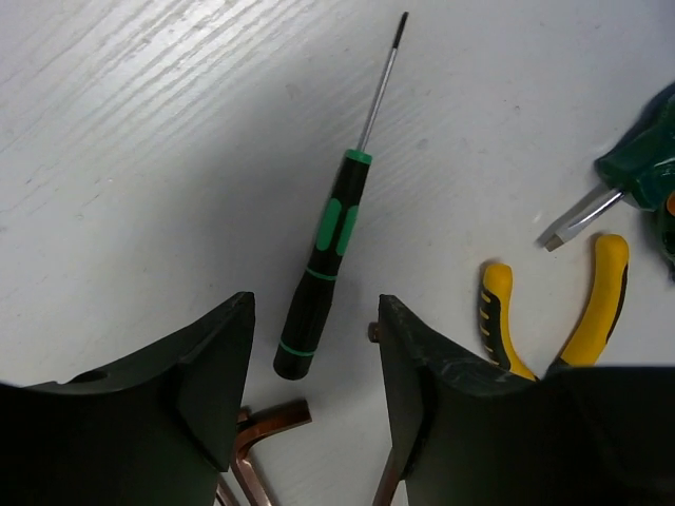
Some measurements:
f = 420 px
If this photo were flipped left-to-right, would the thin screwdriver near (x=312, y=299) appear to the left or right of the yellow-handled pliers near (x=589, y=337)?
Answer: right
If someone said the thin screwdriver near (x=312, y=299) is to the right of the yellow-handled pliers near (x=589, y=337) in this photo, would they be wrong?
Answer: yes
